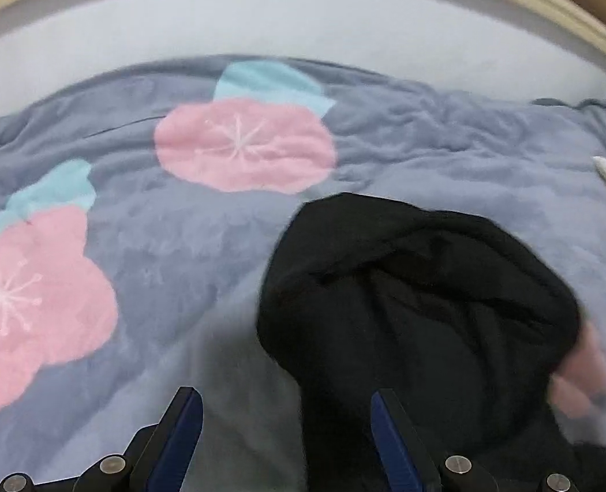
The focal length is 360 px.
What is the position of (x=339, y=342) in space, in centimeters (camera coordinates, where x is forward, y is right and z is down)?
(22.1, 2.3, 6.1)

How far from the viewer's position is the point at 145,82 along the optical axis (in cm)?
42.9

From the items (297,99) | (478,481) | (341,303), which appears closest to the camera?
(478,481)

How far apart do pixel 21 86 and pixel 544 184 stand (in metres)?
0.807

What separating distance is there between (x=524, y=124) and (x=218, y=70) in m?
0.482

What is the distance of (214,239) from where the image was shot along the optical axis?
0.312 meters

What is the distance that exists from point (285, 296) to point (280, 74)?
1.267 feet

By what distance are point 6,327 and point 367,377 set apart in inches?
12.09

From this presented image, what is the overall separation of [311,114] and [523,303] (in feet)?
1.062

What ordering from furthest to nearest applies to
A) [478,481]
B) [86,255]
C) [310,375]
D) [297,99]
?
1. [297,99]
2. [86,255]
3. [310,375]
4. [478,481]

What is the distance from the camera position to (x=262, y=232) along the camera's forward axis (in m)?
0.327

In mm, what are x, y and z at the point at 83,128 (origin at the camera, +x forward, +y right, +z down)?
(384, -280, -164)

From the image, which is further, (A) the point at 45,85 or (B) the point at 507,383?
(A) the point at 45,85

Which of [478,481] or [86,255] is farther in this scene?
[86,255]

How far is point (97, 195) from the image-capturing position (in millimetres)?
329

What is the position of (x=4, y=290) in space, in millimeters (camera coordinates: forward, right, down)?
(249, -283, 30)

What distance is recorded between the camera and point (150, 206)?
12.81 inches

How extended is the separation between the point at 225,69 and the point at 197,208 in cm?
24.6

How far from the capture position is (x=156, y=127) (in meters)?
0.388

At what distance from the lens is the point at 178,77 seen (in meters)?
0.438

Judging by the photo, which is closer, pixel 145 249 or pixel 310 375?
pixel 310 375

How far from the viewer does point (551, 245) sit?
0.371m

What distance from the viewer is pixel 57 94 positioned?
1.359 ft
